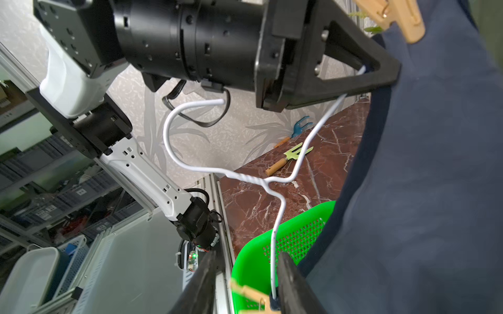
the depth move for the green basket at pixel (299, 231) to reach the tan clothespin at pixel (400, 11), relative to the camera, is closer
The sideways direction that takes the gripper away from the tan clothespin at pixel (400, 11) is left.
In image coordinates, the gripper lies on the following side of the green basket at pixel (299, 231): left.
